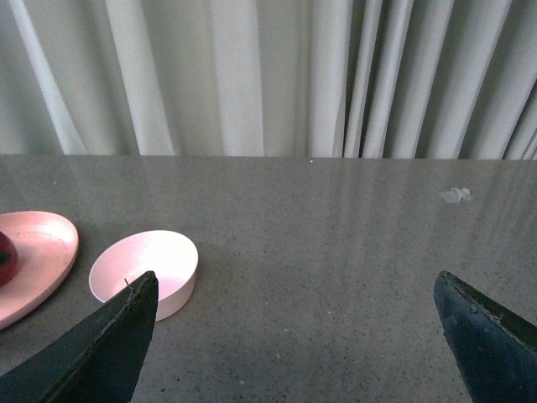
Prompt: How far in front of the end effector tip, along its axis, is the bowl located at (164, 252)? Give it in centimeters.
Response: I'd say 25.7 centimeters.

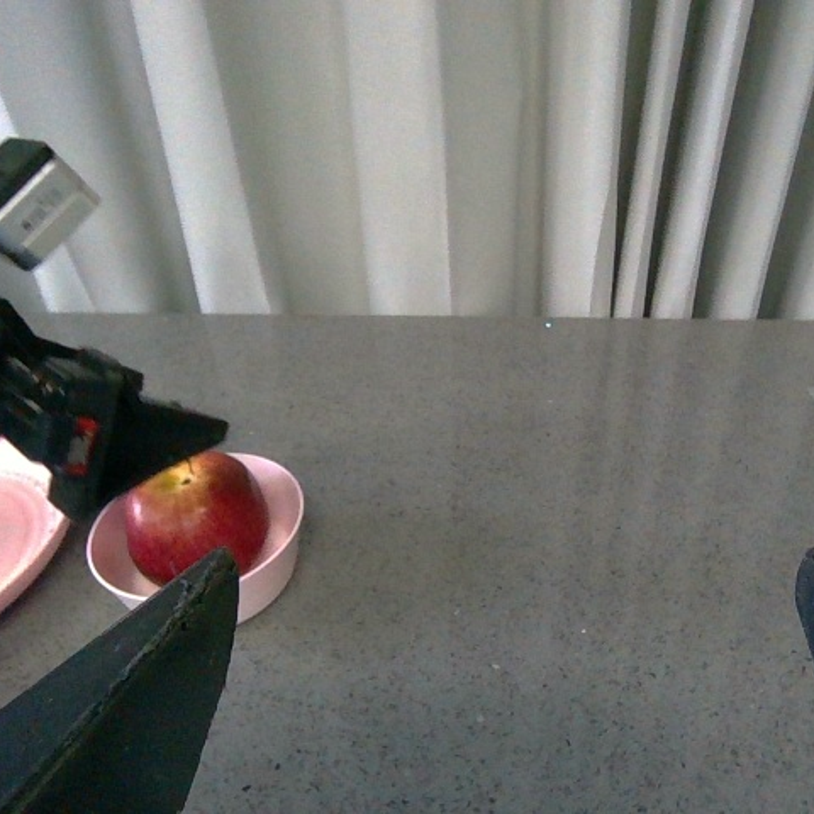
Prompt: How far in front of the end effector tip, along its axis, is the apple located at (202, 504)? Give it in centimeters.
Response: I'd say 20.6 centimeters.

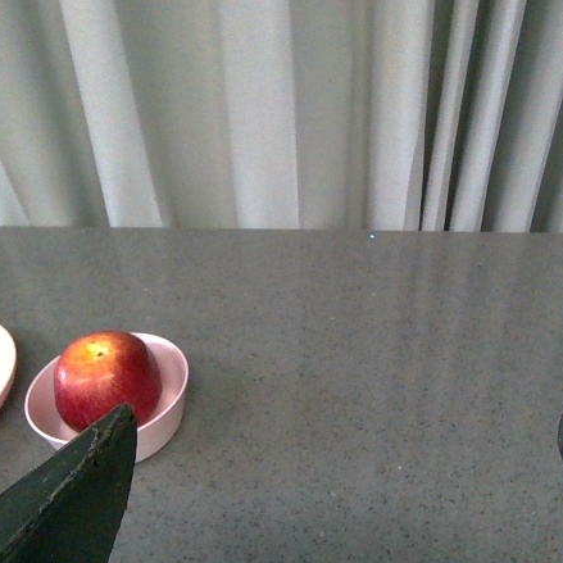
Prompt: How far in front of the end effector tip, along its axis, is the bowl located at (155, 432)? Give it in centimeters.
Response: I'd say 18.9 centimeters.

